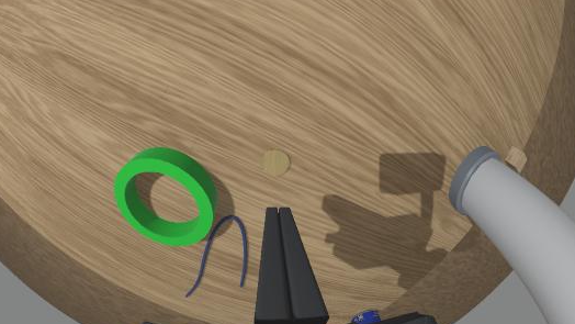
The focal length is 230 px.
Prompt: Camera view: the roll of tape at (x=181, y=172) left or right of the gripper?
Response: Left.

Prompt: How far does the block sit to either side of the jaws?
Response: 335 millimeters to the right.

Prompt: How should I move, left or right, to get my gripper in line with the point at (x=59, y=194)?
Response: Left.

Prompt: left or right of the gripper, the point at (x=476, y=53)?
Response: Right.

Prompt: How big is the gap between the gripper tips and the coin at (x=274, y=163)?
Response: ~73 millimeters.

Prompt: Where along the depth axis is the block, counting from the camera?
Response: ~173 millimeters.

